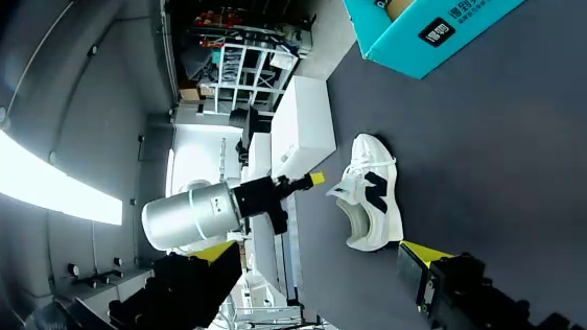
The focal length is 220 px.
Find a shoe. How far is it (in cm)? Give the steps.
Location: (367, 191)
Opposite edges: (332, 196), (395, 189)
Apparent size = sqrt((395 - 332)**2 + (196 - 189)**2) = 63 px
Physical size ~ 14.5 cm
Depth = focal length * physical size / apparent size = 220 * 14.5 / 63 = 50.6 cm
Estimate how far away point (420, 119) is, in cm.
43.0
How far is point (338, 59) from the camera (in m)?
2.365
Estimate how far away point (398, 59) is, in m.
0.358
